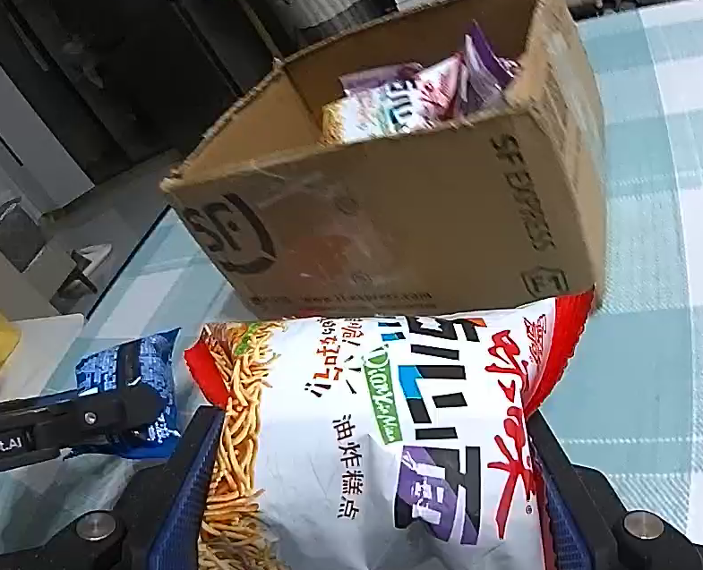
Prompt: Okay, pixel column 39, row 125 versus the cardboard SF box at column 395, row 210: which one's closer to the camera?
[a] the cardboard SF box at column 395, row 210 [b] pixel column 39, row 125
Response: [a]

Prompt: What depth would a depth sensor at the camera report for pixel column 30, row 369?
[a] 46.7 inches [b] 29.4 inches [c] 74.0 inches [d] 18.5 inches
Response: [b]

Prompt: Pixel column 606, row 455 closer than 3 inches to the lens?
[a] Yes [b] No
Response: [b]

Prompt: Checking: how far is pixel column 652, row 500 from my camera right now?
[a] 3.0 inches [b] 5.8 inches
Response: [b]

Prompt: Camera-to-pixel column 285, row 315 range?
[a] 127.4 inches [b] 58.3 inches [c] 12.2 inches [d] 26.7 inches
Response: [c]

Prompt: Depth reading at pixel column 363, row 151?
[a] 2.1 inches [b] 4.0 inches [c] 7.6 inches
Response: [c]

